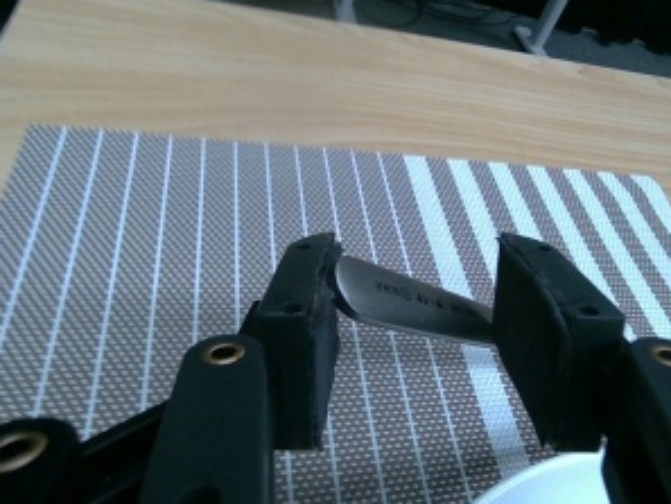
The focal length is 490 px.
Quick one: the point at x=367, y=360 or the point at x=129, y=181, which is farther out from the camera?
point at x=129, y=181
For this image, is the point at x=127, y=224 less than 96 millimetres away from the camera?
no
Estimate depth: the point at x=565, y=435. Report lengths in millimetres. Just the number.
75
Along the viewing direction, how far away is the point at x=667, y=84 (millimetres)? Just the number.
349
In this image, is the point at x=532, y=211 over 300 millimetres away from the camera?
no
